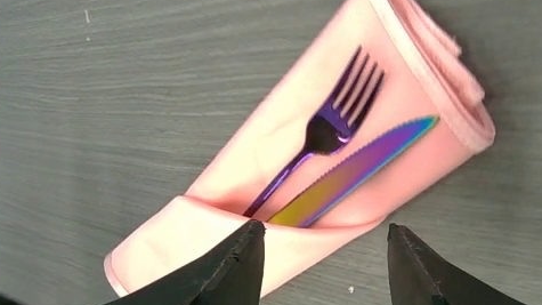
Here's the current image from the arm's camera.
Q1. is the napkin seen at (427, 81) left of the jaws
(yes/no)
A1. No.

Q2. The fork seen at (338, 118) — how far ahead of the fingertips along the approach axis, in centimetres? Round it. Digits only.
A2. 8

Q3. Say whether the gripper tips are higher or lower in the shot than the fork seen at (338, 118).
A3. Lower.

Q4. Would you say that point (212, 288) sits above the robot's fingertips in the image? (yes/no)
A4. No.

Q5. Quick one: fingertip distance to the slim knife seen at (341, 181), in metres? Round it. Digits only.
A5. 0.07

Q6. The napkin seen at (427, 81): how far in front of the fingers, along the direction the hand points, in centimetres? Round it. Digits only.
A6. 7

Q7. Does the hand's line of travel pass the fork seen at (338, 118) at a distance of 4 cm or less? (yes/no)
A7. Yes.

